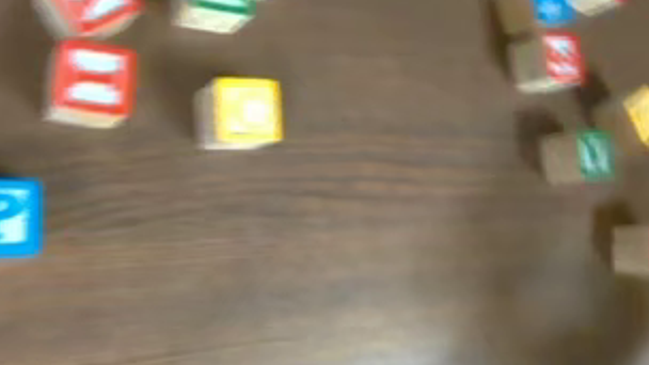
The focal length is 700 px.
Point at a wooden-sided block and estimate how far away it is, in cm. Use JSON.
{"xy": [92, 69], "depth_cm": 29.7}
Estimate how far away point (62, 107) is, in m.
0.292
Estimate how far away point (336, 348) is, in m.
0.370
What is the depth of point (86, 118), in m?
0.305
